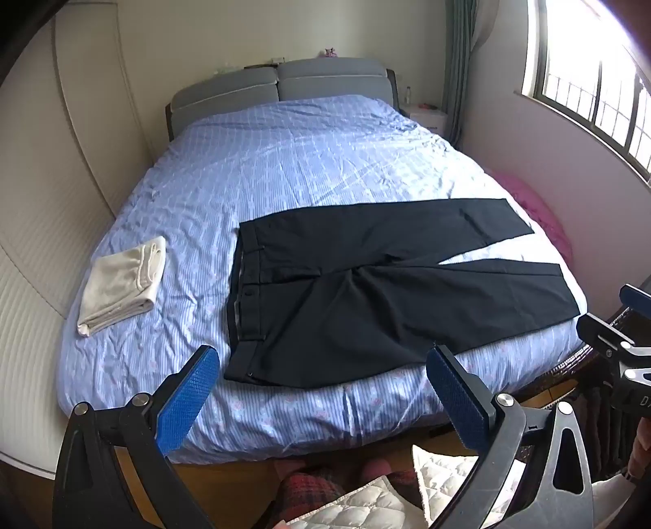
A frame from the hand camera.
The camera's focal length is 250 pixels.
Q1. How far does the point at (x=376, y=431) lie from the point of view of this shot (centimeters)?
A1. 39.6cm

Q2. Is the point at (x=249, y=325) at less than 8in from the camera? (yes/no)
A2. No

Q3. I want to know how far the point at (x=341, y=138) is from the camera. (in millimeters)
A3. 1027mm

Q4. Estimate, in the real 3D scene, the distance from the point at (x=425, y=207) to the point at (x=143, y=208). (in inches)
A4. 42.3in

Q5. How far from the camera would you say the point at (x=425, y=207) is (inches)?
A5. 26.4in

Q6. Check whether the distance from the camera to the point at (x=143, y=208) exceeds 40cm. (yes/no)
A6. Yes

